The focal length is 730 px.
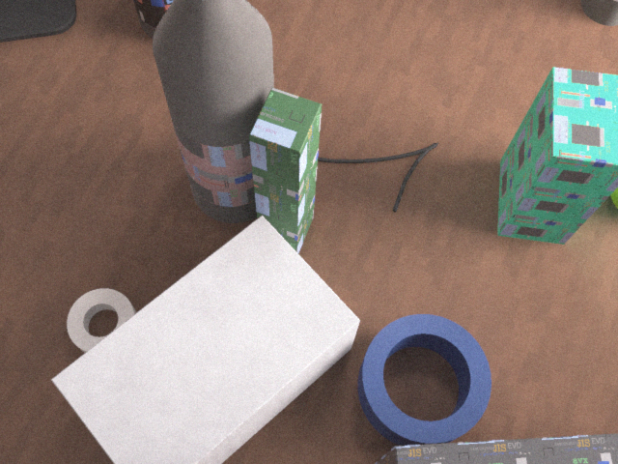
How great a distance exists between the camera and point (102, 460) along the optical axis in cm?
63.9

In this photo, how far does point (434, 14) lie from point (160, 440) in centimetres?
56.2

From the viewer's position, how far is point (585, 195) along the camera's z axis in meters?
0.632

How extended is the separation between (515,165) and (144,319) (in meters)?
0.375

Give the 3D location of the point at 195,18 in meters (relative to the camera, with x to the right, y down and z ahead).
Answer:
(-0.076, -0.142, 0.483)

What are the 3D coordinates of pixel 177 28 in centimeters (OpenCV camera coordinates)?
(-9.0, -13.9, 49.5)

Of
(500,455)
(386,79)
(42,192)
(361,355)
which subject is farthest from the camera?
(386,79)

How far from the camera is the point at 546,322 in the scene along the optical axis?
699mm

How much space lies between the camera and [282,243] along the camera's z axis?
2.025 feet

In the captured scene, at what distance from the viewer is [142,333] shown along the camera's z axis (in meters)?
0.584

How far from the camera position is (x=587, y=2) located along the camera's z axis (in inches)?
32.86

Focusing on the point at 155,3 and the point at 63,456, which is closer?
the point at 63,456

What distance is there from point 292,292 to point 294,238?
8.9 cm

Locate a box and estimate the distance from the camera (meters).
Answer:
(210, 356), 0.578 meters

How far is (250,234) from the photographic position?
2.033 ft

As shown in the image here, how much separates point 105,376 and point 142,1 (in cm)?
39.7

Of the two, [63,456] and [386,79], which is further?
[386,79]

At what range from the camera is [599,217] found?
2.441 ft
